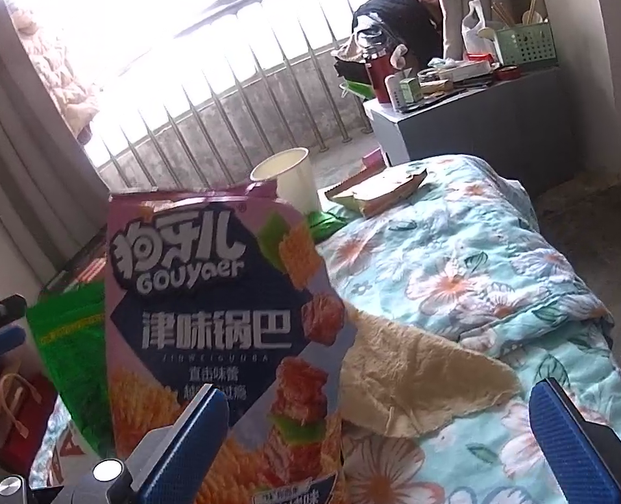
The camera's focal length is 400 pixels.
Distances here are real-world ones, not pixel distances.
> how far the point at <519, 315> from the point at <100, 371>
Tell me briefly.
Around 27.8 cm.
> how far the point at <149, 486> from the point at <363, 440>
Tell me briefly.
Around 19.0 cm.
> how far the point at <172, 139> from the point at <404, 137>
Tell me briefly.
Around 173.3 cm.
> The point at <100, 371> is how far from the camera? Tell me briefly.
21.1 cm from the camera.
